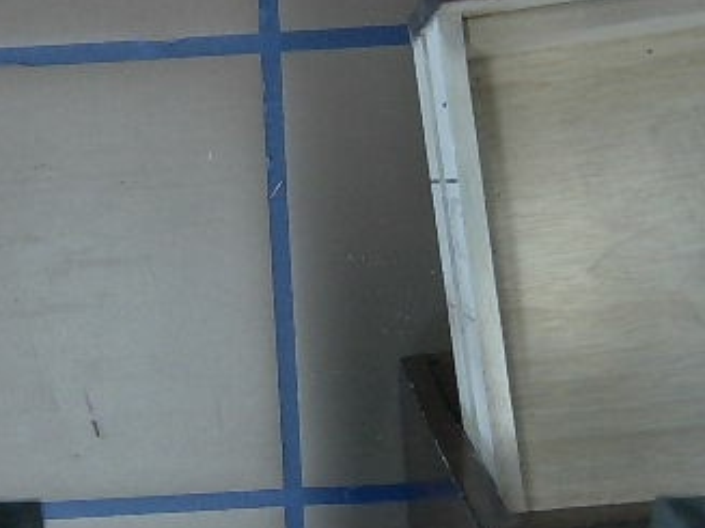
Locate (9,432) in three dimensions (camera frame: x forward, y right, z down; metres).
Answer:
(0.515, -0.179, 0.088)

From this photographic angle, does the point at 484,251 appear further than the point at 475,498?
Yes

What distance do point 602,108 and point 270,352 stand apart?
0.698ft

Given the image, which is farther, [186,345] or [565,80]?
[186,345]

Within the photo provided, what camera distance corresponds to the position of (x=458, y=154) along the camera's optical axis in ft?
1.149

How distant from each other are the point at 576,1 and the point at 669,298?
0.124m

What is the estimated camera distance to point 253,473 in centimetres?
52.8

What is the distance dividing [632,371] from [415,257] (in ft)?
0.479

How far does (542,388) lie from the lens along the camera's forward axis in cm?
39.9

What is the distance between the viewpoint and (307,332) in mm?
518

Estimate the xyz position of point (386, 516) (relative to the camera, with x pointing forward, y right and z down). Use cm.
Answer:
(53.6, 1.8, 13.3)

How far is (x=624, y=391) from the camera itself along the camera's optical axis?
0.400 meters

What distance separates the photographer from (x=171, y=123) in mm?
497

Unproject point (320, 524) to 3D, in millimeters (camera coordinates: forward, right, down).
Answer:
(534, -17, 138)

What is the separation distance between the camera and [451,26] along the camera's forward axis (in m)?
0.337

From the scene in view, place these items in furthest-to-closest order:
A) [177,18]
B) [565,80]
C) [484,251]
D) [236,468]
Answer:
1. [236,468]
2. [177,18]
3. [565,80]
4. [484,251]

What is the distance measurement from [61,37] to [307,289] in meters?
0.175

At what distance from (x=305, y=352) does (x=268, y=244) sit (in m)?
0.059

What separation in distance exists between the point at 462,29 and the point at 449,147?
0.134 ft

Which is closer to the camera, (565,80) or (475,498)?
(475,498)

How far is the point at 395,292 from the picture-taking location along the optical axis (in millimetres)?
518

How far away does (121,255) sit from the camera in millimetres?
505

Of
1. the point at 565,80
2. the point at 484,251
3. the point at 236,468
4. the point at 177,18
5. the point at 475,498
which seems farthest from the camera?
the point at 236,468
